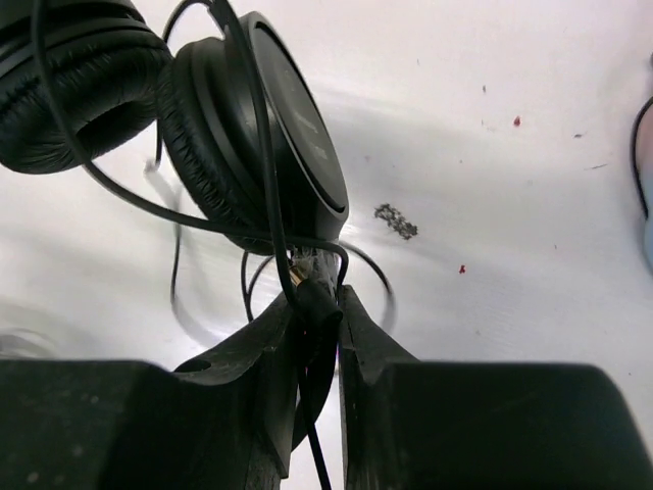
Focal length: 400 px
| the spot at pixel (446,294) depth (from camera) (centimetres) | 24.3 |
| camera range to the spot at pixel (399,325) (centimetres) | 25.0 |
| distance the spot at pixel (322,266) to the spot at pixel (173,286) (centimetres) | 18.6 |
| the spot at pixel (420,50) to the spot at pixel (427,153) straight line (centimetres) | 6.0 |
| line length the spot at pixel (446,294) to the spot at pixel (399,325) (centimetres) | 3.5 |
